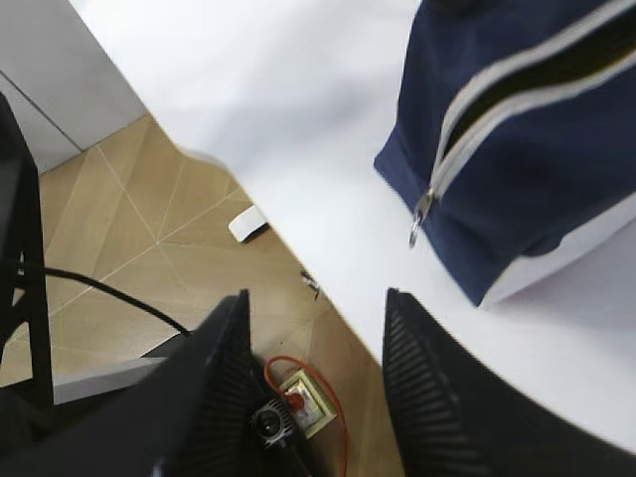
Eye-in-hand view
Which of the spot at pixel (387, 175) and the tiled floor at (130, 258) is at the front, depth-wise?
the spot at pixel (387, 175)
Distance from camera to the spot at pixel (411, 187): does it exceed 15 centimetres? Answer yes or no.
yes
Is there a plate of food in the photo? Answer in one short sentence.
No, there is no plate of food in view.
Estimate the distance between the camera and the spot at pixel (61, 339). Measure in cm.
118.2 centimetres
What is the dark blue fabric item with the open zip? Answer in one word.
Pouch
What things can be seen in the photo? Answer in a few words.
Navy zip pouch, white table, tan floor, gripper, cables
